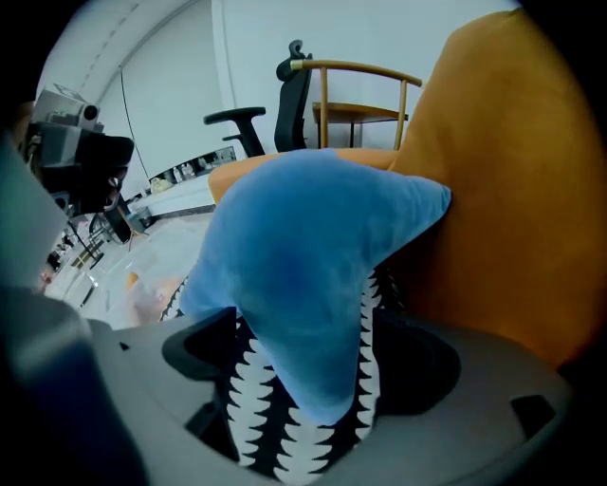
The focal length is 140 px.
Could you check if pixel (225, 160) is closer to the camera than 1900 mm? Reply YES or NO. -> YES
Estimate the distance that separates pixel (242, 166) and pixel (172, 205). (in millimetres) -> Approx. 1867 mm
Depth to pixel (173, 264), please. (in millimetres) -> Approx. 824 mm
